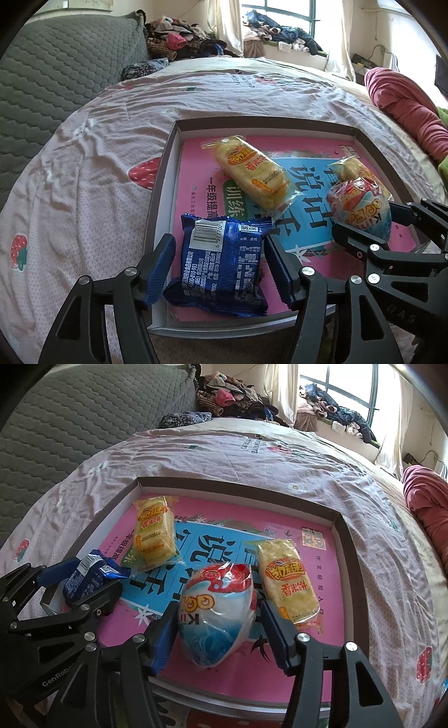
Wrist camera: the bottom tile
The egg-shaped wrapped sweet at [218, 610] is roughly 46 mm across.
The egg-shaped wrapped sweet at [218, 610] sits 87 mm from the camera.
